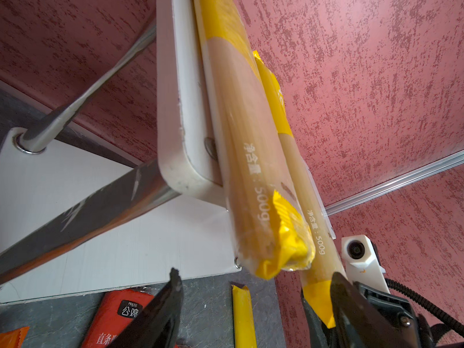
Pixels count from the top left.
Measure how far the crosswise spaghetti bag at (273, 242) is from the gripper's fingertips. -> Around 4.4 centimetres, I'd say.
